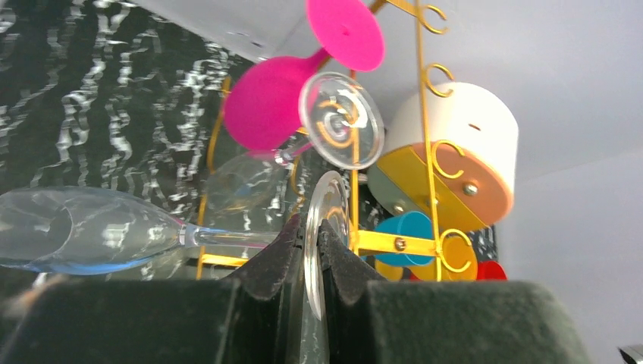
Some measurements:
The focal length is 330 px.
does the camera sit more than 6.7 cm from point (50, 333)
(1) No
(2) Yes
(1)
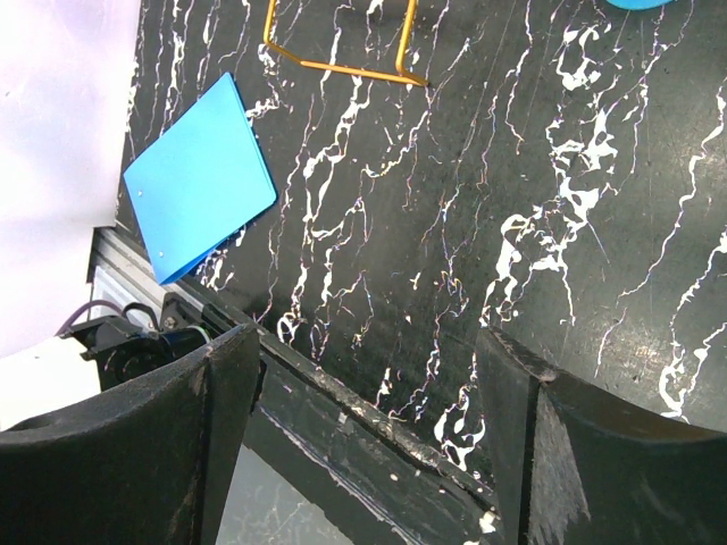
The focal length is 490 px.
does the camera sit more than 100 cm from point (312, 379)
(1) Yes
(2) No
(2)
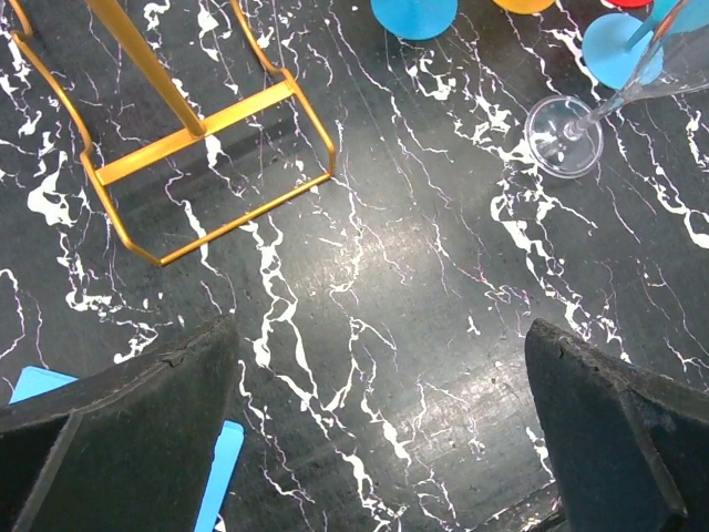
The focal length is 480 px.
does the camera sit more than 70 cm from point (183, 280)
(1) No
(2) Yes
(1)
